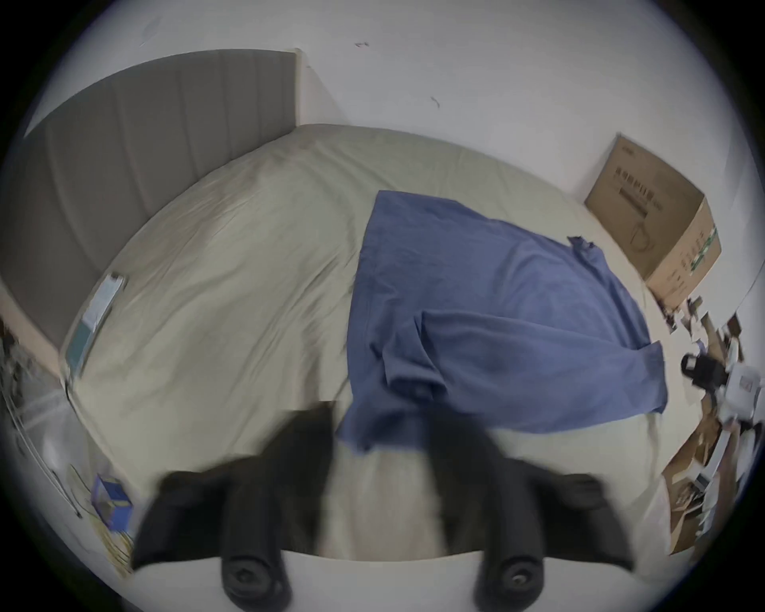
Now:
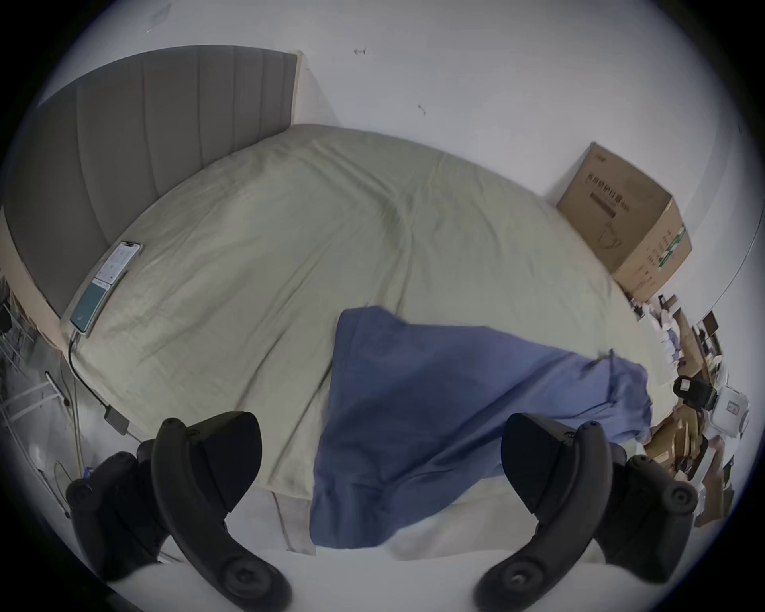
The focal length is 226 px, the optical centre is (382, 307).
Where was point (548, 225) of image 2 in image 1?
[578, 227]
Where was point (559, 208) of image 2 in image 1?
[587, 206]
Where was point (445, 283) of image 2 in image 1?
hidden
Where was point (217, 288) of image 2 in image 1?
[191, 335]
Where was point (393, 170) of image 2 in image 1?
[402, 171]
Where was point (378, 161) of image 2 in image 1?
[385, 162]
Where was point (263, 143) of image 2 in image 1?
[264, 148]
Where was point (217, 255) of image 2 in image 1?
[194, 293]
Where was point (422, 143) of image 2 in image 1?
[437, 138]
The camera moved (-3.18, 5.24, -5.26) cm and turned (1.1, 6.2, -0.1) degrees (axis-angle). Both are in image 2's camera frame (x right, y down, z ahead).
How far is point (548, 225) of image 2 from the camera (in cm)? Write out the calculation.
Match in image 1: (578, 227)
Lens distortion: too large to triangulate
Depth by eye ≈ 64.3 cm
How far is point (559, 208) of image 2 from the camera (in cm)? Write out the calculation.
Match in image 1: (587, 206)
Lens distortion: too large to triangulate
Depth by eye ≈ 100.6 cm
